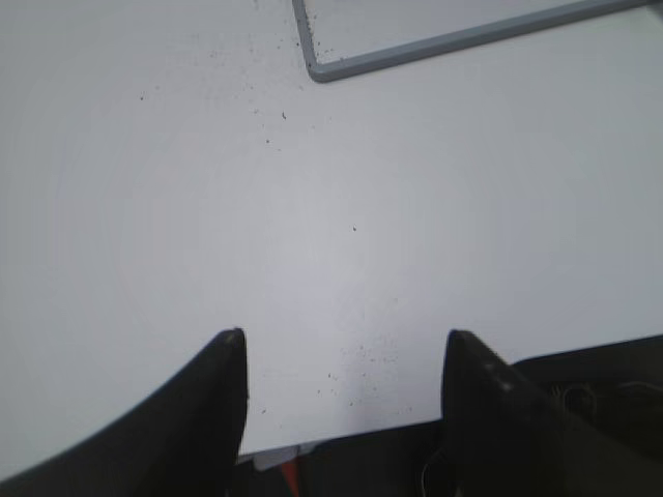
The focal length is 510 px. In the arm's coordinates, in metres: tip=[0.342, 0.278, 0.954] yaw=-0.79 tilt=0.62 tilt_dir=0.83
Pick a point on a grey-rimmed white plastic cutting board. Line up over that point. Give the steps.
Grey-rimmed white plastic cutting board: pixel (350, 36)
Spot straight below the gripper: (350, 369)
Offset right in the picture ≈ 0.000 m
Offset up in the picture ≈ 0.228 m
Picture right, in the arm's axes = (cos(yaw), sin(yaw)) = (cos(-0.79), sin(-0.79)) = (0.704, -0.710)
Picture up, in the arm's axes = (-sin(yaw), cos(yaw)) = (0.710, 0.704)
Move = offset right * picture right + offset up * picture up = 0.000 * (0.704, -0.710) + 0.228 * (0.710, 0.704) = (0.162, 0.161) m
Target = tip + move = (0.342, 0.278) + (0.162, 0.161) = (0.504, 0.439) m
Length of the move = sqrt(0.162^2 + 0.161^2) = 0.228 m
Lined up to begin with (within 0.02 m)? 0.228 >= 0.02, so no
